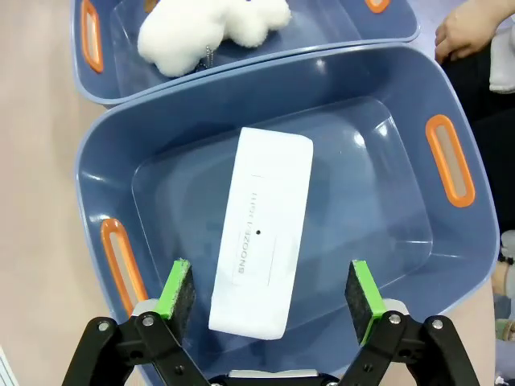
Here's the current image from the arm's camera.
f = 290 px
Input: Looking at the picture, what's the actual width of the clock, in millimeters? Reply in plain English.
Output: That'd be about 46 mm.
Input: distance from camera to the basket, in millimeters? Reply in plain English.
Output: 213 mm, roughly.
Input: Before I go further, how long is the clock, in millimeters? Reply in plain English.
Output: My estimate is 129 mm.
